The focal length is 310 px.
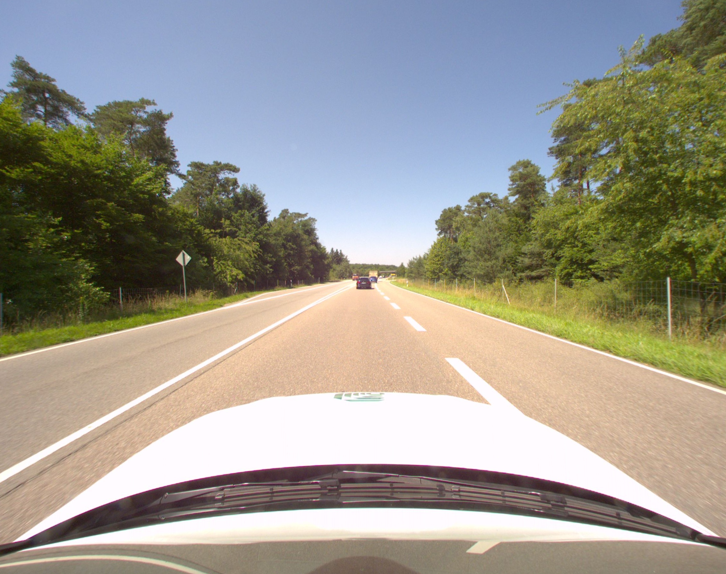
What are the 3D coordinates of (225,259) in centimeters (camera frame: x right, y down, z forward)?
(-1445, -289, 3228)

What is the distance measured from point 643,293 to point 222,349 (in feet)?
46.3

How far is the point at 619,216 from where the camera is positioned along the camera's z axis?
10.2m

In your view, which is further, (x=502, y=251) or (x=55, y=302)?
(x=502, y=251)

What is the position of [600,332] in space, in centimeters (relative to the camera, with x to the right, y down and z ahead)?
(595, 111, 808)

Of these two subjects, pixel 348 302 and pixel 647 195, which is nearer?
pixel 647 195

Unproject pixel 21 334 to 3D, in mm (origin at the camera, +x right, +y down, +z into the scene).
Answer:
(-8880, 1205, 7904)

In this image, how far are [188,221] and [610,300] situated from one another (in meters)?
32.2

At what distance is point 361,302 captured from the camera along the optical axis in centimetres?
1779

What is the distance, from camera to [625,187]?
8.96m

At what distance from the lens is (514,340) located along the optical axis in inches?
298

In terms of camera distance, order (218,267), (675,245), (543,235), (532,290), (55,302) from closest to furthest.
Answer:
1. (675,245)
2. (55,302)
3. (532,290)
4. (218,267)
5. (543,235)

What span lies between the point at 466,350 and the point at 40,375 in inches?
288

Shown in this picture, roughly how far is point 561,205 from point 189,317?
35736 mm

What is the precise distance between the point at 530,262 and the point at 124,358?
3577 centimetres

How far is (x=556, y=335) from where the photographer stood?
832 cm

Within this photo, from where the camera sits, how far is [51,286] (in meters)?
12.1

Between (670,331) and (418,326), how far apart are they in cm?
633

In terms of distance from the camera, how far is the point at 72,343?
711 centimetres

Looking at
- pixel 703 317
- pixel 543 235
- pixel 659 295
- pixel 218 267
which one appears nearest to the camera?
pixel 703 317

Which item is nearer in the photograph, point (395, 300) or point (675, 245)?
point (675, 245)

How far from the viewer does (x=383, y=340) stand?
7394 mm

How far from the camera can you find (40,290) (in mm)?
11171
